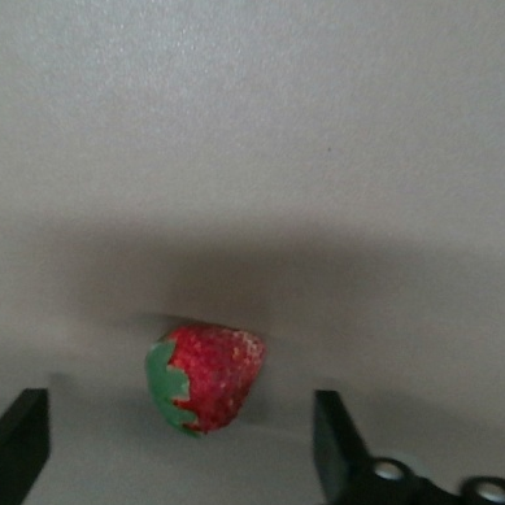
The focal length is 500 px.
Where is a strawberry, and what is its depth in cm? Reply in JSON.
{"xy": [201, 366], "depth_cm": 13.8}
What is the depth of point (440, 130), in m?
0.15
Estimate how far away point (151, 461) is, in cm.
16.7
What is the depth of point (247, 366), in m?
0.14
